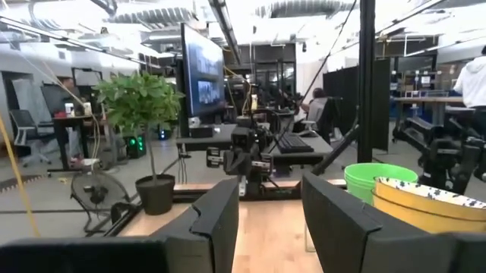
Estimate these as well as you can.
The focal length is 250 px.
1. Checking: how far is the green bowl at (x=359, y=182) from my camera right now in centimeters? Just the number.
42.3
2. how much left or right till im lined up with the patterned bowl at (x=429, y=204)
[centimeters] Just the number. Count right as positive.
+18.4
3. how far forward must the claw go to be level with the patterned bowl at (x=429, y=204)
[centimeters] Just the number.
12.2
4. In this picture, the green bowl at (x=359, y=182) is left of the gripper or right?
right
